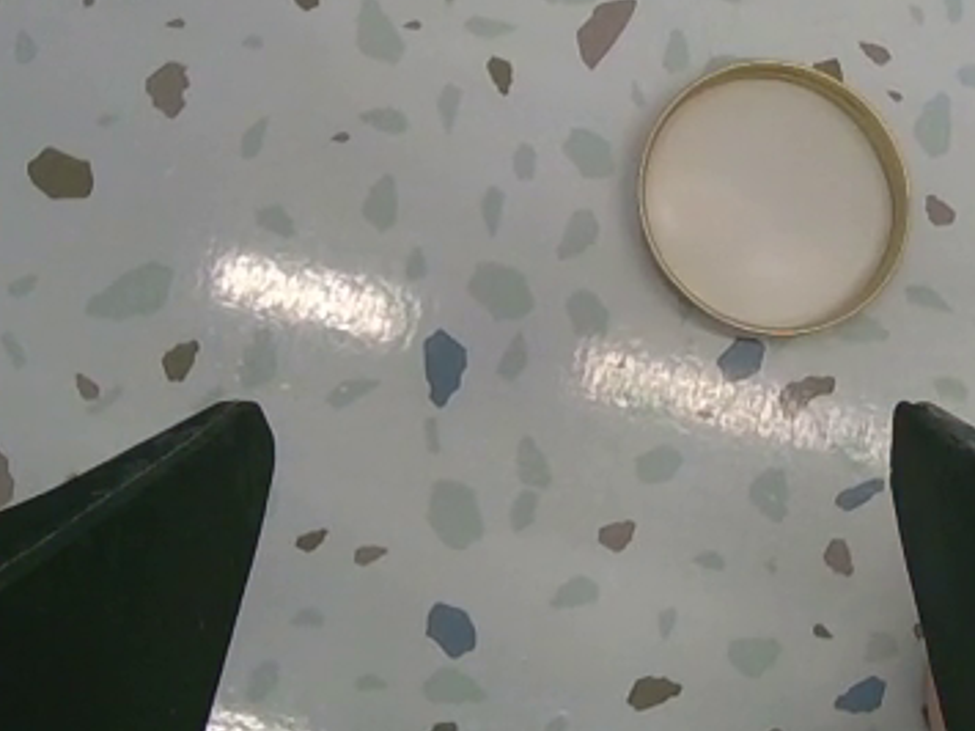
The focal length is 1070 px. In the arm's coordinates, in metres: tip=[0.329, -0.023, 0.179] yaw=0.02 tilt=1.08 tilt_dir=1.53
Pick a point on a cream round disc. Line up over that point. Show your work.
Cream round disc: pixel (773, 201)
Spot straight below the gripper: (526, 467)
Offset right in the picture: about 0.074 m
Offset up in the picture: about 0.082 m
Picture right, in the arm's axes = (cos(yaw), sin(yaw)) = (cos(0.02), sin(0.02)) = (1.000, 0.020)
Picture up, in the arm's axes = (-sin(yaw), cos(yaw)) = (-0.020, 1.000)
Move = offset right * picture right + offset up * picture up = 0.074 * (1.000, 0.020) + 0.082 * (-0.020, 1.000) = (0.072, 0.083) m
Goal = tip + move = (0.329, -0.023) + (0.072, 0.083) = (0.401, 0.060) m
Distance to move = sqrt(0.072^2 + 0.083^2) = 0.110 m
Lined up before moving (within 0.02 m)? 0.110 >= 0.02, so no
